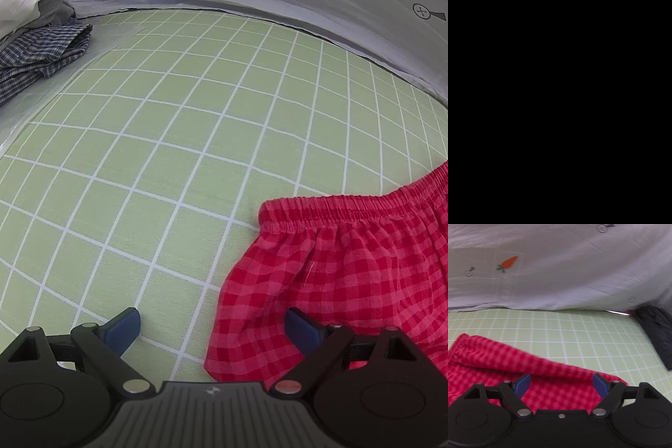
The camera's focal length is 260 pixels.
Question: Where along the depth axis is the spot at pixel (210, 184), counting from the camera in meters? Answer in JSON.
Answer: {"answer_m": 0.178}

Question: What is the distance between the camera and the spot at pixel (360, 195) in meters? Answer in JSON.
Answer: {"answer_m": 0.182}

Question: Find the depth of the spot at pixel (343, 285). I need it in meters. Answer in JSON.
Answer: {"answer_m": 0.142}

Question: In this image, is the spot at pixel (238, 187) over 0.4 m away from the camera? Answer in JSON.
Answer: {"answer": false}

